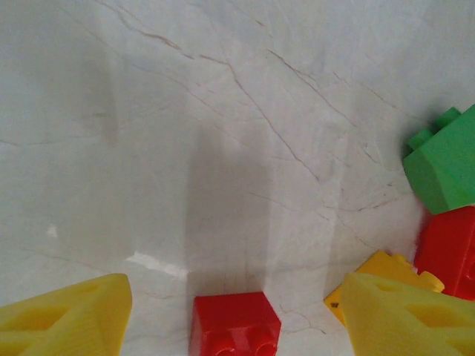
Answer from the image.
1. In the end effector frame, what up/down move lines me up with the green brick (inches)? Just the number. Use signs: + is down.
-1.1
2. Should the hand be moved left or right to match up with the green brick?
right
3. Ignoring left-right and up-down, how far ahead of the fingers along the gripper's axis is the green brick (inches)? Just the number.
1.5
